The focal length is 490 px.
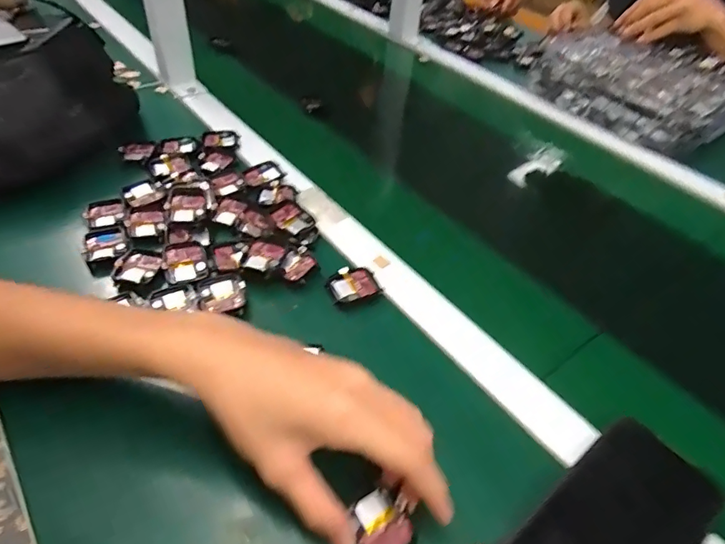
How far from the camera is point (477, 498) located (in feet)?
1.043

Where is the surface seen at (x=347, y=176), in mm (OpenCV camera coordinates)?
(-29, -189, 967)

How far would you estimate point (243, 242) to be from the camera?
46.4 centimetres

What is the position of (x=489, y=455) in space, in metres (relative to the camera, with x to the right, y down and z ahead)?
(0.087, 0.126, 0.332)

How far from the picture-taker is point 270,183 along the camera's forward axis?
0.536 m

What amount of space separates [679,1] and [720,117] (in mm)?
252

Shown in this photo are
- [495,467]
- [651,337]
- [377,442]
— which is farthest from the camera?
[651,337]

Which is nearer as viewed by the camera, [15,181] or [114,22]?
[15,181]

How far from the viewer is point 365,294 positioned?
1.427 feet

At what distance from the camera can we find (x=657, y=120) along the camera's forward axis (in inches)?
26.50

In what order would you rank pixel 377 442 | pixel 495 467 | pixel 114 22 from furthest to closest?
1. pixel 114 22
2. pixel 495 467
3. pixel 377 442

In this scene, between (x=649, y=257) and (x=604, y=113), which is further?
(x=649, y=257)

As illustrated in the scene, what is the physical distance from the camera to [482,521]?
308mm

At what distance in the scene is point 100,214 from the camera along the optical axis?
488 millimetres

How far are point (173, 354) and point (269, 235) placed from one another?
20.4 centimetres

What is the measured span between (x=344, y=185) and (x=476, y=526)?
2.485 ft

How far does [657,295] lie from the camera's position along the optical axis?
2.543 feet

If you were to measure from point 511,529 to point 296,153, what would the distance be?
2.568ft

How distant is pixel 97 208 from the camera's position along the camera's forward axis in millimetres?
490

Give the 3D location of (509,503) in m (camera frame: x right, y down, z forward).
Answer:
(0.094, 0.148, 0.310)

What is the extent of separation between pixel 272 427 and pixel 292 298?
0.171m

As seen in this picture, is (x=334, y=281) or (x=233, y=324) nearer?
(x=233, y=324)

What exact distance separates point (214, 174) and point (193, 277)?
0.515ft
